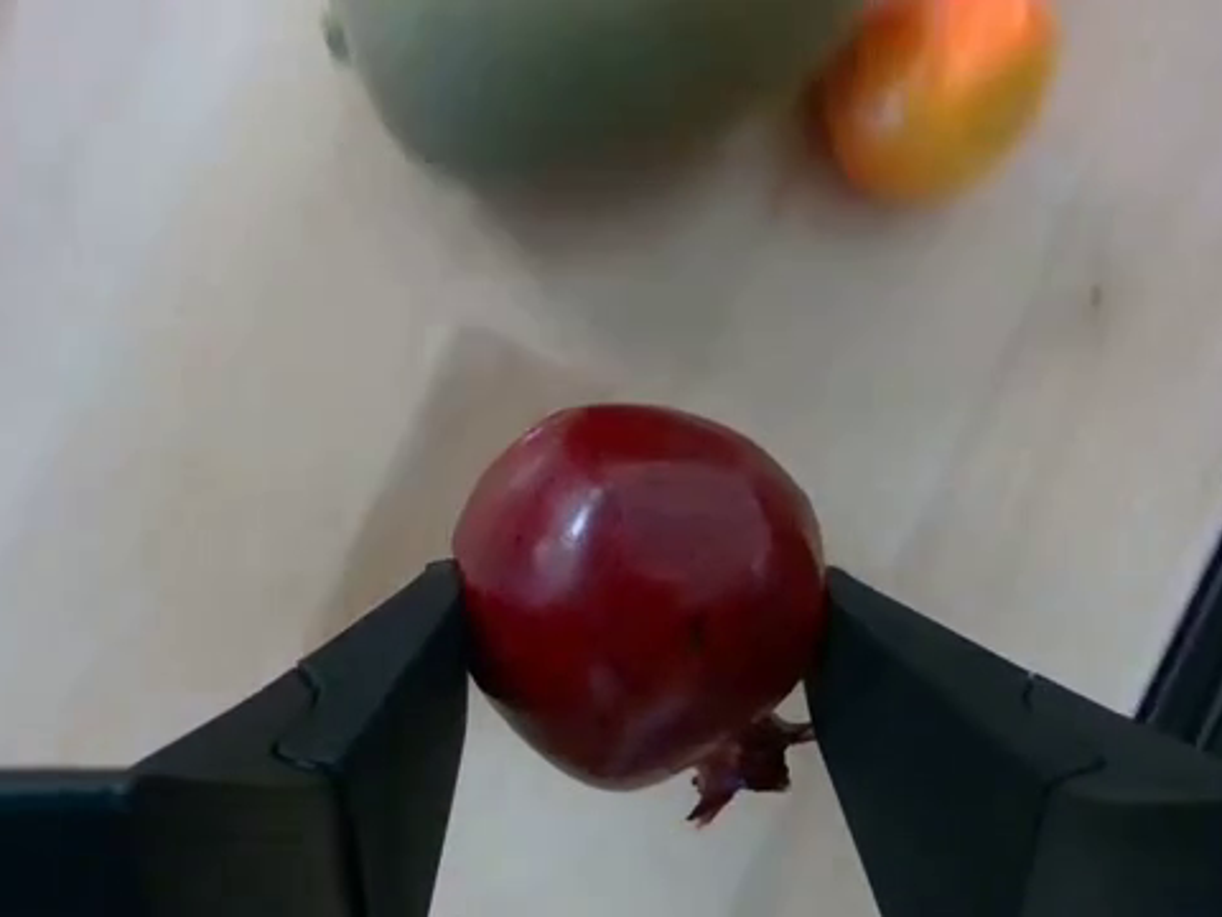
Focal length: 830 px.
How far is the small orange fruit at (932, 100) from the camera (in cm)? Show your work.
Real span ≈ 3.2 cm
Endpoints: (810, 100), (1039, 100)
Span in pixels = 1039 − 810 = 229 px
Distance from the camera = focal length × real span / span in pixels = 830 × 3.2 / 229 = 11.6 cm
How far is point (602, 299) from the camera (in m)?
0.139
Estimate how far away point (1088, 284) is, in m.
0.149
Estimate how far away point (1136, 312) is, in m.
0.150
